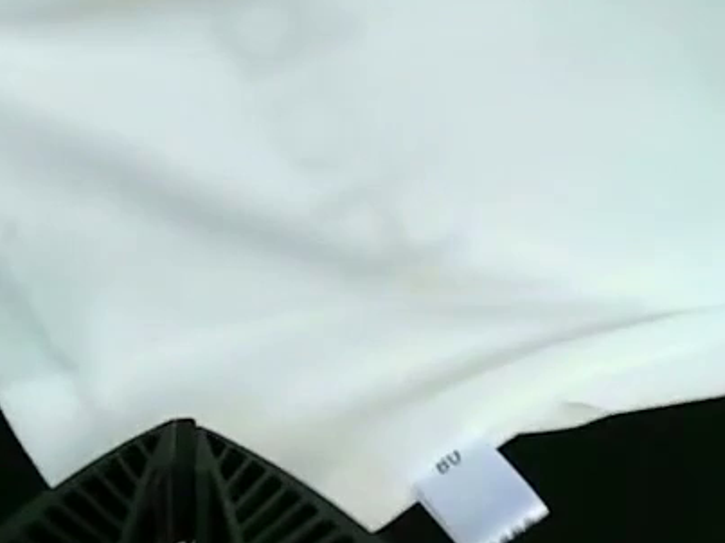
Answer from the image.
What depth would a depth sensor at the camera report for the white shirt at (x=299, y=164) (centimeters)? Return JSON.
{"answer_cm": 17.4}
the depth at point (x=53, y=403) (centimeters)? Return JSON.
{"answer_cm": 17.3}
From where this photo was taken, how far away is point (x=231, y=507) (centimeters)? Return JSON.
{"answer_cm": 10.3}
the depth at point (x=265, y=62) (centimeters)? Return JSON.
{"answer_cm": 16.7}
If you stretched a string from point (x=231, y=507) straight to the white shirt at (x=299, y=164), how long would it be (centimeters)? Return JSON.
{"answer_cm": 8.9}
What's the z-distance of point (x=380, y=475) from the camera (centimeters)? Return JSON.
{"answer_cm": 18.6}
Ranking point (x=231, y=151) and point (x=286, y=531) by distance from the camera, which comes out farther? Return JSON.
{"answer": "point (x=231, y=151)"}
